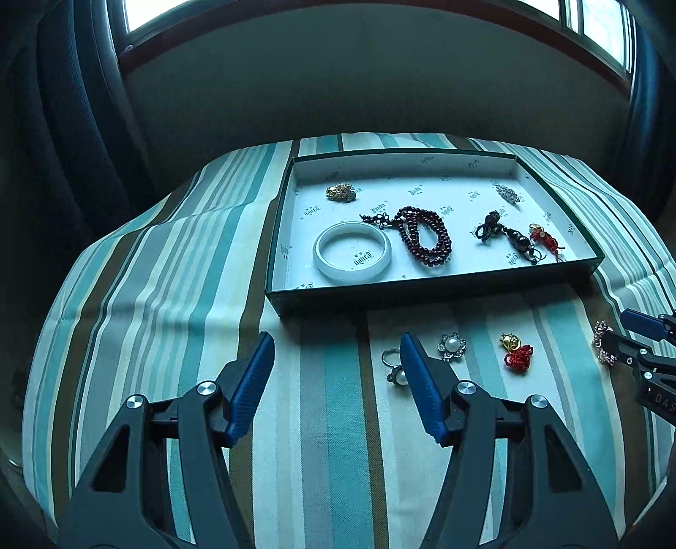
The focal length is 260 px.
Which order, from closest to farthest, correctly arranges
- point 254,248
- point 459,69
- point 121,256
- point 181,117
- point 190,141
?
point 254,248 < point 121,256 < point 459,69 < point 181,117 < point 190,141

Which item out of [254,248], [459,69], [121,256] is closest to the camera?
[254,248]

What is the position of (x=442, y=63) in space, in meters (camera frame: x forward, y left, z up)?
(0.494, -0.287, 0.578)

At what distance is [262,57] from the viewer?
47.8cm

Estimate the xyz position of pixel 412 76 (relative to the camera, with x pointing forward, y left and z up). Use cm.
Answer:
(53.6, -20.4, 53.8)

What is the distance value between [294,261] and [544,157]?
0.609 metres

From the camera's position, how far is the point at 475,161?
12.00 inches

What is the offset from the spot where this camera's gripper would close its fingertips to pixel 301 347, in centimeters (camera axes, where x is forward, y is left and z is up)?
(4.9, 2.5, -1.8)

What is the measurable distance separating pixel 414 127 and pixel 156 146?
818 millimetres

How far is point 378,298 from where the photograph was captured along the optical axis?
0.592 ft

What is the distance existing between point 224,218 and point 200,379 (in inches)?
7.72

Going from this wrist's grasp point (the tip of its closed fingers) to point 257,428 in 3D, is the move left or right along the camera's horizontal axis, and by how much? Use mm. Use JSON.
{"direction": "left", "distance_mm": 53}

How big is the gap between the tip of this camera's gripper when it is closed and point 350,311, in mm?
64

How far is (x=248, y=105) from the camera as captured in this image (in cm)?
58.4

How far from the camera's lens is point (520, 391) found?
13.7cm

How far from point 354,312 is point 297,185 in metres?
0.199

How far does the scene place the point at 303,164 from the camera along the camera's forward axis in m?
0.309

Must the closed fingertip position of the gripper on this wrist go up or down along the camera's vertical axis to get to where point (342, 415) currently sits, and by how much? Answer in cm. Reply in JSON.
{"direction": "down", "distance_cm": 5.5}

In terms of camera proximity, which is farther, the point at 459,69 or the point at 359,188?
the point at 459,69

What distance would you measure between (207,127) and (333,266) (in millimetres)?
703

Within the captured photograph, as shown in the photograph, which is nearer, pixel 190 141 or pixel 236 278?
pixel 236 278

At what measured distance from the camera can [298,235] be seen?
255mm

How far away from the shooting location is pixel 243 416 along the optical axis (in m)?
0.073

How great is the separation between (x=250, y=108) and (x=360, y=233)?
60.5cm

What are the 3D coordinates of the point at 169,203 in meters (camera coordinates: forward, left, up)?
(0.416, 0.327, 0.137)

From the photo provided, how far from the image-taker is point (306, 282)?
217mm
